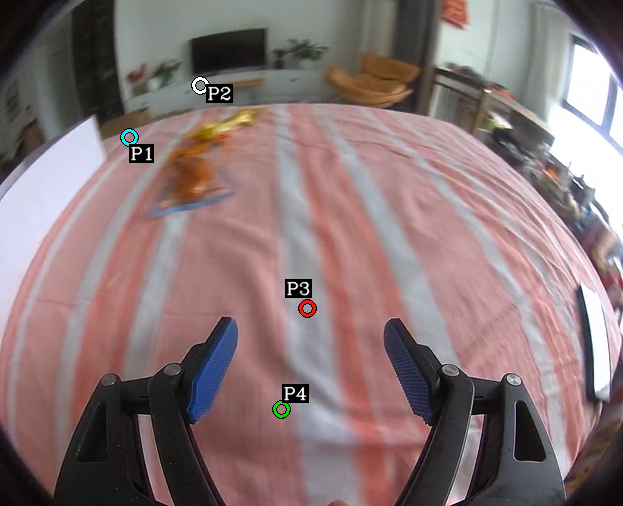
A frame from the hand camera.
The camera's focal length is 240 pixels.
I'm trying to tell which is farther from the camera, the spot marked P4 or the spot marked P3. The spot marked P3 is farther.
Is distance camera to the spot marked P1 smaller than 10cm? no
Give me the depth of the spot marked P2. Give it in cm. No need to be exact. 190cm or so.
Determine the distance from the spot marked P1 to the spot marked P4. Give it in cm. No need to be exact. That's roughly 44cm.
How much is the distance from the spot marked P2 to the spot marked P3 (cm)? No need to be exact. The distance is about 285cm.
